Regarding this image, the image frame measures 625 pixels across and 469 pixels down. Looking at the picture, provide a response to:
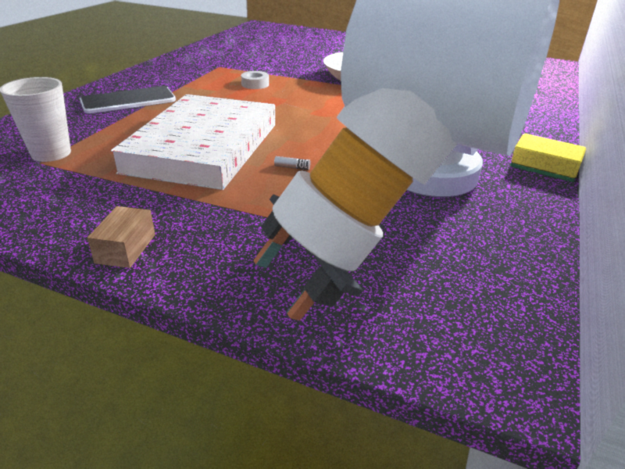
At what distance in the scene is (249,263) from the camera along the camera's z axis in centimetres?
53.8

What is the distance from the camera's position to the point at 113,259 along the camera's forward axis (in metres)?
0.523

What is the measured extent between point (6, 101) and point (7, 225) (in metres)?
0.190

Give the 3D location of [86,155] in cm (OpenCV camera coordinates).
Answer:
(-33.1, -11.6, 73.7)

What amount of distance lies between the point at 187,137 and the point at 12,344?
129.1 centimetres

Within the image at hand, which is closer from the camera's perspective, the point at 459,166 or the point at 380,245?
the point at 380,245

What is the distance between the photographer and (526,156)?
2.369ft

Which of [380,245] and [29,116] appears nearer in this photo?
[380,245]

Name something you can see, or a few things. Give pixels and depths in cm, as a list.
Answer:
- block (121,237): 51.4 cm
- battery (292,162): 71.0 cm

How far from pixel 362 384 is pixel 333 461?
1015 mm

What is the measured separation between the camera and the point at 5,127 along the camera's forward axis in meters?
0.811

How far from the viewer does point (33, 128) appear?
682mm

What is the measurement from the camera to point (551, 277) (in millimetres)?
532

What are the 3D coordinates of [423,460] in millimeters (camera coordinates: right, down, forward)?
(292, 593, 1321)

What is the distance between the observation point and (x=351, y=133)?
12.81 inches

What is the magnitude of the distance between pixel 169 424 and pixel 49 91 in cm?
101.6

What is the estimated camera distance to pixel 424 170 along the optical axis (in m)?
0.319
